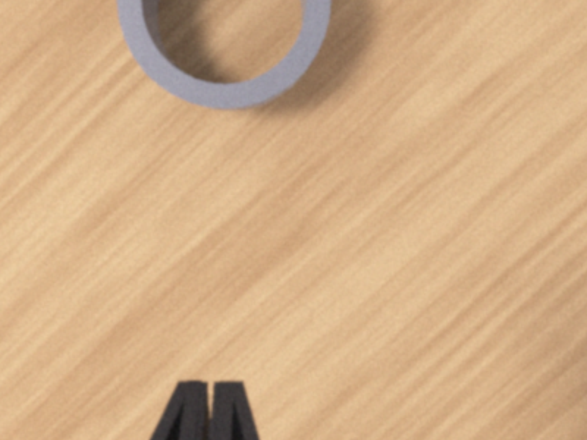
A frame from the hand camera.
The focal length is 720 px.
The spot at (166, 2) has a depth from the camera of 37.4 cm.
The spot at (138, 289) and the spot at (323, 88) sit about 14.8 cm from each other.
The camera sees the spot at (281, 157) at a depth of 38.6 cm.
